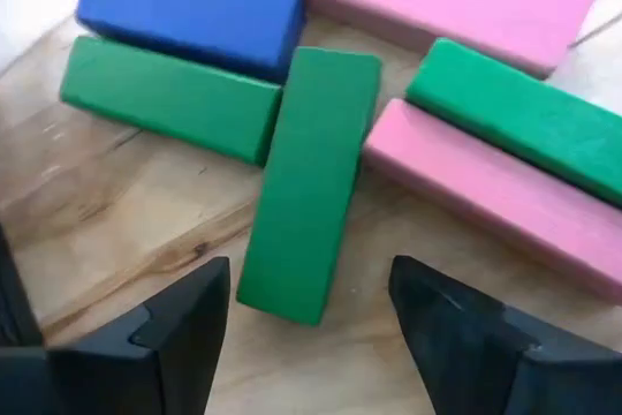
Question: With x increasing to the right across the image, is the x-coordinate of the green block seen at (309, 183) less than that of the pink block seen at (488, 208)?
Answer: yes

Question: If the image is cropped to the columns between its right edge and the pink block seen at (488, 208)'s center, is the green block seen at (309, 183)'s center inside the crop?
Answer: no

